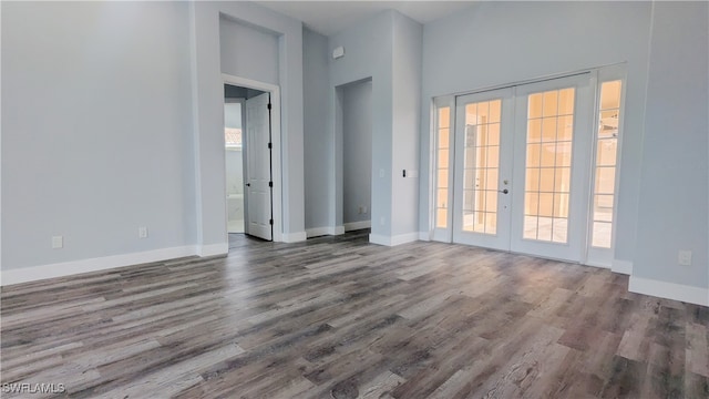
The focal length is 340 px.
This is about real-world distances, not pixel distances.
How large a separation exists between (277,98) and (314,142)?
100cm

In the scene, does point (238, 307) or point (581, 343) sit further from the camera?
point (238, 307)

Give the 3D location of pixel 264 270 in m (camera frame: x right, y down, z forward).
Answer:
(-1.04, 0.82, 3.92)

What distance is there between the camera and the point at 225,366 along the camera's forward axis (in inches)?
77.7

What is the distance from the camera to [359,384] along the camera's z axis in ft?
5.95

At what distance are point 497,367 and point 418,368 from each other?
1.52ft

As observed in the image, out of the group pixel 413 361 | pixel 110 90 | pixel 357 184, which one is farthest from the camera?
pixel 357 184

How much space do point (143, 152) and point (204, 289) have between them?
2.05m

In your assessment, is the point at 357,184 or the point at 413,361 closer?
the point at 413,361

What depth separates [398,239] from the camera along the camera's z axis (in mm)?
5340

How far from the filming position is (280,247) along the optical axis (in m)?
5.16

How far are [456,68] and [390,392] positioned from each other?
185 inches

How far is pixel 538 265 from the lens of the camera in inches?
163

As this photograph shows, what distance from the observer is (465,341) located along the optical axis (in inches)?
89.3

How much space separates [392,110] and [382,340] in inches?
145

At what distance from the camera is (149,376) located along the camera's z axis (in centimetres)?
188

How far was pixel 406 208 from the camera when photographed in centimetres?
547

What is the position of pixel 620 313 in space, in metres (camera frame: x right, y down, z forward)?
(2.13, 0.91, 2.73)

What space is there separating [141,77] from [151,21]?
69 centimetres

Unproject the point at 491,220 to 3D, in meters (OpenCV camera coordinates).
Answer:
(2.01, 0.30, 5.02)

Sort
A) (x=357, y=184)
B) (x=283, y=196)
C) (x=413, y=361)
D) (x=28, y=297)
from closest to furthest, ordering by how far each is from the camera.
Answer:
1. (x=413, y=361)
2. (x=28, y=297)
3. (x=283, y=196)
4. (x=357, y=184)

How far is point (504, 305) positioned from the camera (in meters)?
2.89

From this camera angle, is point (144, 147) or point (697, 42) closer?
point (697, 42)
